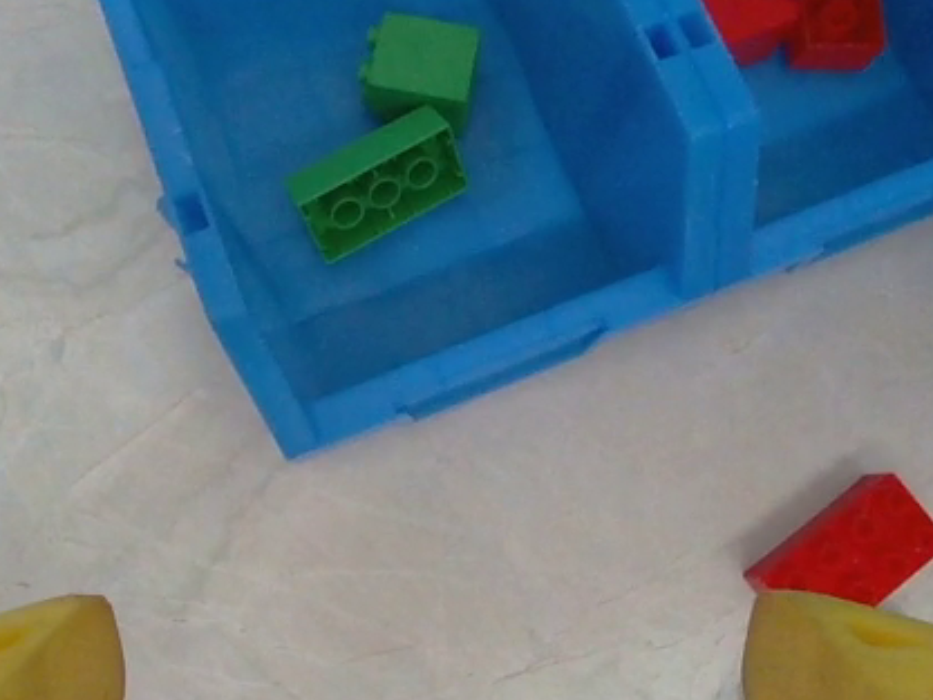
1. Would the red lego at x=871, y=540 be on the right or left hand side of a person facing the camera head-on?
Left.
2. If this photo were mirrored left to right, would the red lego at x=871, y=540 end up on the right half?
No.
